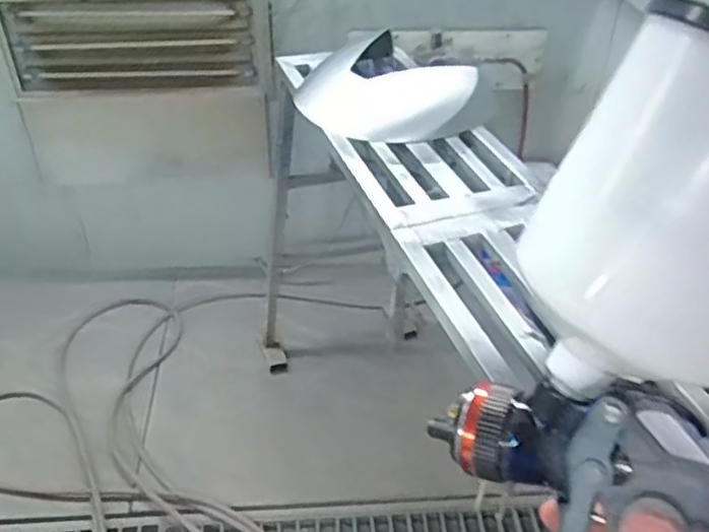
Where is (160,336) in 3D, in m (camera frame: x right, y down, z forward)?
(-0.550, 0.201, 2.011)

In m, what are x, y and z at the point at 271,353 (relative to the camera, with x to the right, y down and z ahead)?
(-0.235, 0.249, 2.005)

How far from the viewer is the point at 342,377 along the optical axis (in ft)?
6.73

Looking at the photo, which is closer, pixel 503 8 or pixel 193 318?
pixel 503 8

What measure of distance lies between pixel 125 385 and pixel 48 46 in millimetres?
859

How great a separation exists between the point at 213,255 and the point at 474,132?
1138mm

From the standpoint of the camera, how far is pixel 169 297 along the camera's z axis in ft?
7.28

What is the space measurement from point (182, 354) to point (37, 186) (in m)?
0.60

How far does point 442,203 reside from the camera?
1.12m

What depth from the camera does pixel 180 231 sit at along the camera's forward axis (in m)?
2.16

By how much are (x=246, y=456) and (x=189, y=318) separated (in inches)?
16.84

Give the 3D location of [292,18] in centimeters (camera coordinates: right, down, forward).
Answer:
(-15.0, -59.2, 169.4)

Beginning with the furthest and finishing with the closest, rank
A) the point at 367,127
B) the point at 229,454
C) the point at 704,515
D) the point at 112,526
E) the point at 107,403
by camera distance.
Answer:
1. the point at 229,454
2. the point at 107,403
3. the point at 112,526
4. the point at 367,127
5. the point at 704,515

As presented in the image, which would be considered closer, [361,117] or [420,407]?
[361,117]

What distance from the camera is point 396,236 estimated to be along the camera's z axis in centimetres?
105.8

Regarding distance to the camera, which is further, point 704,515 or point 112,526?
point 112,526

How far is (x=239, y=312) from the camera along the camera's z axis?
6.762 ft

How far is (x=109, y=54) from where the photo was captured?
1722 millimetres

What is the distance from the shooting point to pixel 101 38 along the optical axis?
1682 mm

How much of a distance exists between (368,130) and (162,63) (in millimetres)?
745

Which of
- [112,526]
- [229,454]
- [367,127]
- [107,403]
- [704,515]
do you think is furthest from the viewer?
[229,454]

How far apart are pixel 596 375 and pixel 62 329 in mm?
2037

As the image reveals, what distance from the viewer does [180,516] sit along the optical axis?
5.106 ft
